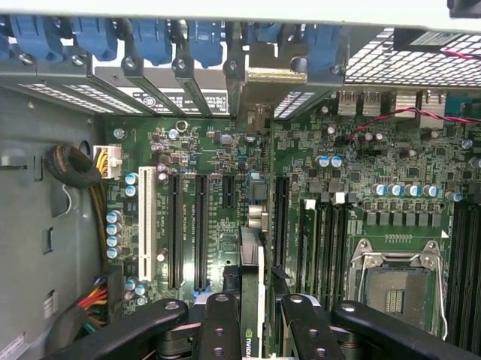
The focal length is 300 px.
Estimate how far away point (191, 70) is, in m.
0.12
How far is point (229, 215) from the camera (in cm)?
23.1
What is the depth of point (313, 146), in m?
0.23
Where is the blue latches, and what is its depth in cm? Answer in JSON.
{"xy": [97, 37], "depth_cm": 10.3}
